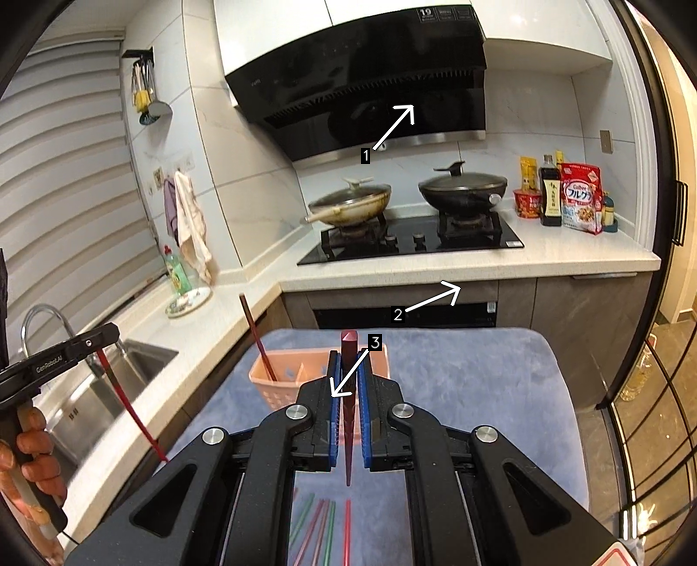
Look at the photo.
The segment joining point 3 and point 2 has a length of 70 cm.
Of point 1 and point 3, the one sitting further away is point 1.
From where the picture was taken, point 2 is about 71 cm away.
